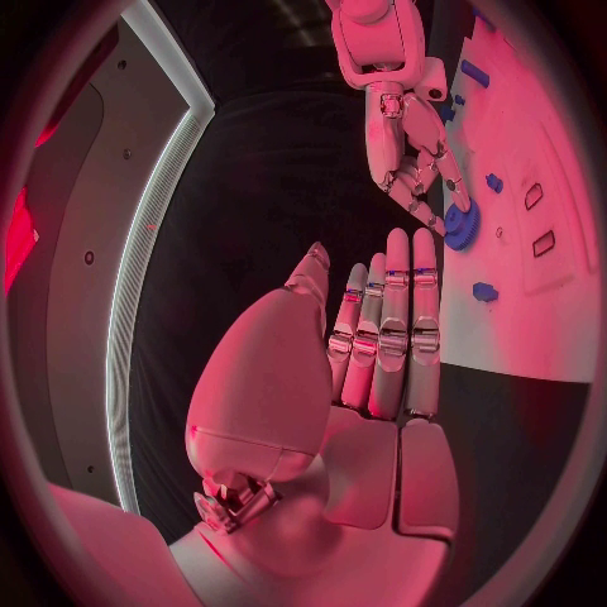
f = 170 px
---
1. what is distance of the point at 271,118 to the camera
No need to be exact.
approximately 0.84 m
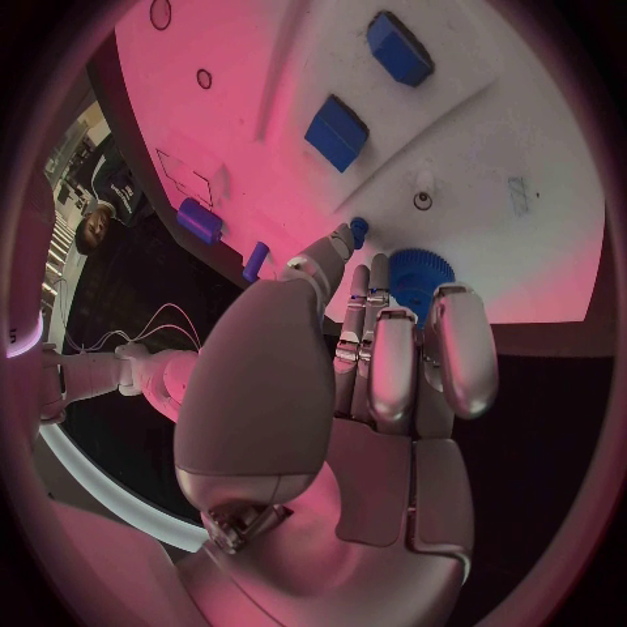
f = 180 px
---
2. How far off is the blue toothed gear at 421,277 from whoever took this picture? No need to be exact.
approximately 0.12 m
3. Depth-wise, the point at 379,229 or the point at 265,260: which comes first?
the point at 379,229
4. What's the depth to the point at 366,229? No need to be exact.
approximately 0.12 m
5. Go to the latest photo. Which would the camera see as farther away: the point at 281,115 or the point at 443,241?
the point at 443,241
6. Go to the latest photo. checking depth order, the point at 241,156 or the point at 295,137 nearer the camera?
the point at 295,137
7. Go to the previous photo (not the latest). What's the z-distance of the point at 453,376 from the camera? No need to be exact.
approximately 0.17 m
